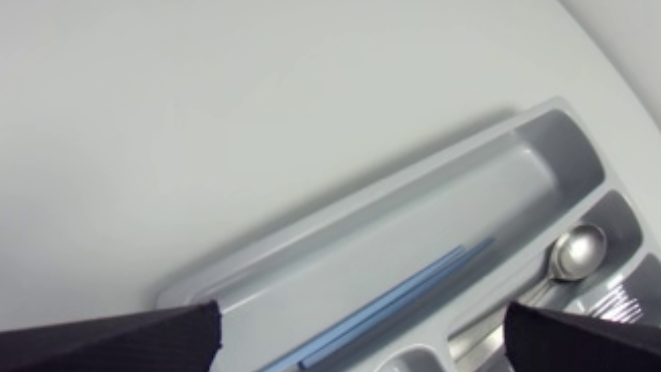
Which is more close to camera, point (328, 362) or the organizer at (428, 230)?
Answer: Point (328, 362) is in front.
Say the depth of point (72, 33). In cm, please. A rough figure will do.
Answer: Estimated at 31 cm.
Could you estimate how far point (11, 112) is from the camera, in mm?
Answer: It's roughly 265 mm from the lens.
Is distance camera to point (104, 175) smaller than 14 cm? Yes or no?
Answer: No.
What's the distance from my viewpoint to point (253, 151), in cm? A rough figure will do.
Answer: It's roughly 31 cm from the lens.
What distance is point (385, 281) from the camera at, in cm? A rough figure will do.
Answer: I'd say 30 cm.
